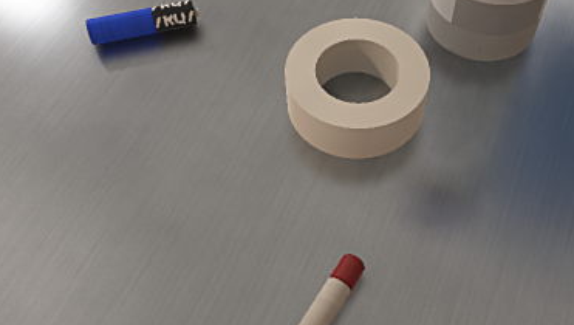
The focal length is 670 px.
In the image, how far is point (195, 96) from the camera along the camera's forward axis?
275 millimetres

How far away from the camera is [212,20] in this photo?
299mm

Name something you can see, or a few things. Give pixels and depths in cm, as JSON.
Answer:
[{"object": "battery", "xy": [141, 22], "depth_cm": 28.7}]

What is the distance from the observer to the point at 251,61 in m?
0.284

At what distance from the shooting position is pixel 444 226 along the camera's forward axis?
0.236 m

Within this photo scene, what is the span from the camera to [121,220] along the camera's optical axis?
0.805ft

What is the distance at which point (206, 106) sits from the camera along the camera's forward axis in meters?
0.272

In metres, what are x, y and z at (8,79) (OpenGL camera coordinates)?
(-0.112, 0.033, -0.285)

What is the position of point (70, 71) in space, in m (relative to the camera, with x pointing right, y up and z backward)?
(-0.088, 0.037, -0.286)

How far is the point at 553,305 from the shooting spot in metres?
0.217

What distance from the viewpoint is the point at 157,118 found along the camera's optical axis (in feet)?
0.886
